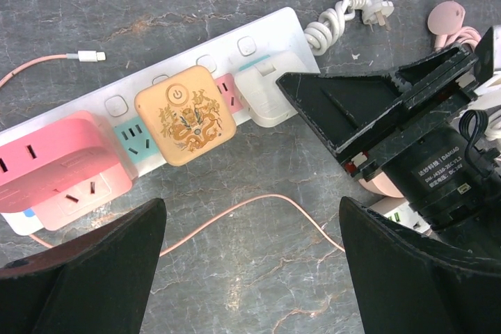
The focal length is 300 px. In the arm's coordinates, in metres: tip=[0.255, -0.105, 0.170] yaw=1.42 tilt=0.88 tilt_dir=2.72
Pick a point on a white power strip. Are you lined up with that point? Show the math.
White power strip: at (241, 48)
Spot straight below the gripper: (203, 179)
Error right in the picture ≈ 0.030 m
Error up in the picture ≈ 0.121 m
Picture right, in the arm's axes = (cos(yaw), sin(yaw)) = (cos(1.42), sin(1.42)) = (0.150, 0.989)
Picture up, in the arm's axes = (-sin(yaw), cos(yaw)) = (-0.989, 0.150)
Move = error right * picture right + error up * picture up = 0.030 * (0.150, 0.989) + 0.121 * (-0.989, 0.150) = (-0.115, 0.048) m
Goal = tip + move = (0.255, -0.105) + (-0.115, 0.048) = (0.140, -0.057) m
Length of the move = sqrt((-0.115)^2 + 0.048^2) = 0.125 m
Lined up (within 0.02 m)? 0.125 >= 0.02, so no
